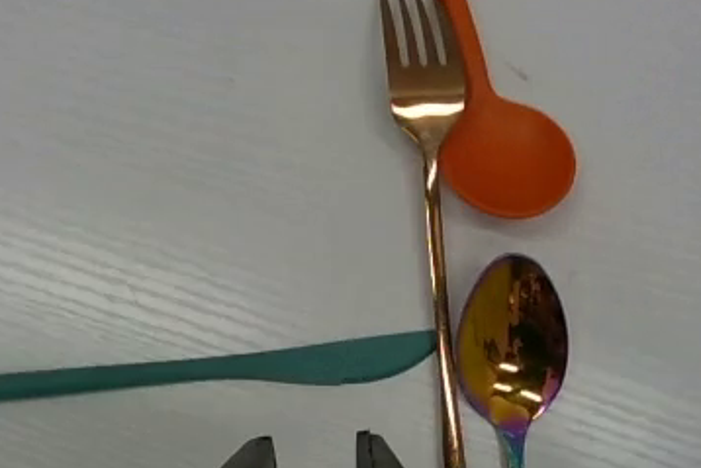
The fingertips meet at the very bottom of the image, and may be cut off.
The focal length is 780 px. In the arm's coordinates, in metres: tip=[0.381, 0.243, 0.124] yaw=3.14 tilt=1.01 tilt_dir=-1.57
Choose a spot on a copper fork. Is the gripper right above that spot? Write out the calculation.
Copper fork: pixel (427, 171)
Where the gripper would land: (327, 456)
Offset right in the image ~ 0.032 m
Offset up in the image ~ 0.088 m
Image right, in the arm's axes = (cos(yaw), sin(yaw)) = (cos(3.14), sin(3.14)) = (-1.000, 0.002)
Image up, in the arm's axes = (-sin(yaw), cos(yaw)) = (-0.002, -1.000)
Move = offset right * image right + offset up * image up = 0.032 * (-1.000, 0.002) + 0.088 * (-0.002, -1.000) = (-0.032, -0.088) m
Goal = tip + move = (0.381, 0.243) + (-0.032, -0.088) = (0.349, 0.155) m
Distance to move = sqrt((-0.032)**2 + (-0.088)**2) = 0.094 m
Lined up (within 0.02 m)? 0.094 >= 0.02, so no
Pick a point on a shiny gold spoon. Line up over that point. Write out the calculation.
Shiny gold spoon: pixel (512, 337)
Where the gripper would land: (327, 456)
Offset right in the image ~ 0.055 m
Offset up in the image ~ 0.033 m
Image right, in the arm's axes = (cos(yaw), sin(yaw)) = (cos(3.14), sin(3.14)) = (-1.000, 0.002)
Image up, in the arm's axes = (-sin(yaw), cos(yaw)) = (-0.002, -1.000)
Move = offset right * image right + offset up * image up = 0.055 * (-1.000, 0.002) + 0.033 * (-0.002, -1.000) = (-0.055, -0.033) m
Goal = tip + move = (0.381, 0.243) + (-0.055, -0.033) = (0.326, 0.210) m
Distance to move = sqrt((-0.055)**2 + (-0.033)**2) = 0.064 m
Lined up before moving (within 0.02 m)? 0.064 >= 0.02, so no
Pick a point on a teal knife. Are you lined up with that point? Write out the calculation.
Teal knife: pixel (143, 373)
Where the gripper would land: (327, 456)
Offset right in the image ~ -0.058 m
Offset up in the image ~ 0.026 m
Image right, in the arm's axes = (cos(yaw), sin(yaw)) = (cos(3.14), sin(3.14)) = (-1.000, 0.002)
Image up, in the arm's axes = (-sin(yaw), cos(yaw)) = (-0.002, -1.000)
Move = offset right * image right + offset up * image up = -0.058 * (-1.000, 0.002) + 0.026 * (-0.002, -1.000) = (0.058, -0.026) m
Goal = tip + move = (0.381, 0.243) + (0.058, -0.026) = (0.439, 0.217) m
Distance to move = sqrt(0.058**2 + (-0.026)**2) = 0.064 m
Lined up (within 0.02 m)? 0.064 >= 0.02, so no
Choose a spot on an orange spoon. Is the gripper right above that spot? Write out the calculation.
Orange spoon: pixel (496, 151)
Where the gripper would land: (327, 456)
Offset right in the image ~ 0.053 m
Offset up in the image ~ 0.092 m
Image right, in the arm's axes = (cos(yaw), sin(yaw)) = (cos(3.14), sin(3.14)) = (-1.000, 0.002)
Image up, in the arm's axes = (-sin(yaw), cos(yaw)) = (-0.002, -1.000)
Move = offset right * image right + offset up * image up = 0.053 * (-1.000, 0.002) + 0.092 * (-0.002, -1.000) = (-0.053, -0.092) m
Goal = tip + move = (0.381, 0.243) + (-0.053, -0.092) = (0.328, 0.151) m
Distance to move = sqrt((-0.053)**2 + (-0.092)**2) = 0.106 m
Lined up (within 0.02 m)? 0.106 >= 0.02, so no
